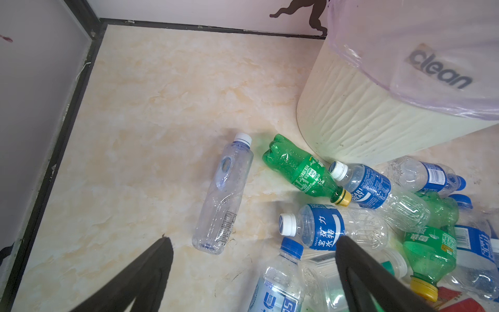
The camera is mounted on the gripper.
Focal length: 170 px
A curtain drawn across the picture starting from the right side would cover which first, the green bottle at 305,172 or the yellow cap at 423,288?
the yellow cap
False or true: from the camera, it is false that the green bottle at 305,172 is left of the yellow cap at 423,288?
false
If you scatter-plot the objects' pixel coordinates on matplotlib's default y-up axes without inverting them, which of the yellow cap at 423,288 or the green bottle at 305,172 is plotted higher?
the yellow cap
